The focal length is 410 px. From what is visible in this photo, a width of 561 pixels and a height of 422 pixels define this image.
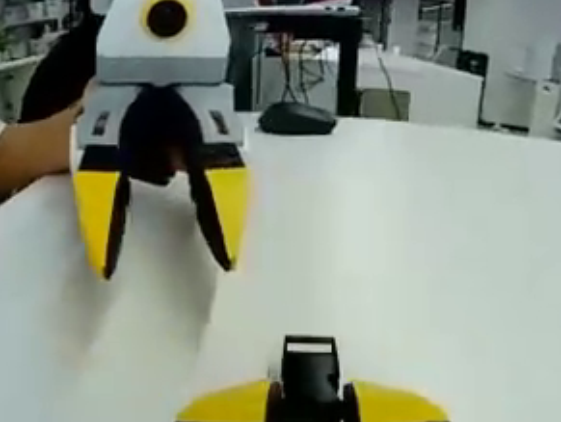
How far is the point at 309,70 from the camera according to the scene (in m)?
1.905

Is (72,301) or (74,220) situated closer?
(72,301)

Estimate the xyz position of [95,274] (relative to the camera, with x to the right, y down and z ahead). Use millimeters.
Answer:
(-109, 37, 220)

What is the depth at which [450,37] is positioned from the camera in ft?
15.573

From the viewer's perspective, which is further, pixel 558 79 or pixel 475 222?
pixel 558 79

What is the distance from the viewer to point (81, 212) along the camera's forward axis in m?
0.167

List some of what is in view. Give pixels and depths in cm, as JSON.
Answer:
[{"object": "buckle", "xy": [309, 380], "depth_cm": 12.5}]

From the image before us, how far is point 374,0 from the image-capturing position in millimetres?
4868

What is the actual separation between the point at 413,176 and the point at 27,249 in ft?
1.120

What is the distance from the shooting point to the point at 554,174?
1.367 feet

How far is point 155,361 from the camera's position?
0.161 metres

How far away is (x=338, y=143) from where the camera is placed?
19.04 inches

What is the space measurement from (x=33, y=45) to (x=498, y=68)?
5.971 meters

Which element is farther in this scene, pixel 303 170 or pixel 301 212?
pixel 303 170

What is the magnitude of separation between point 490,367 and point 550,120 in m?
3.808

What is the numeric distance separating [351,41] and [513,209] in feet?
2.556

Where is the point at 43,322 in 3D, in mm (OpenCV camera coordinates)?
(-123, 57, 178)

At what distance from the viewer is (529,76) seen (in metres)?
3.472
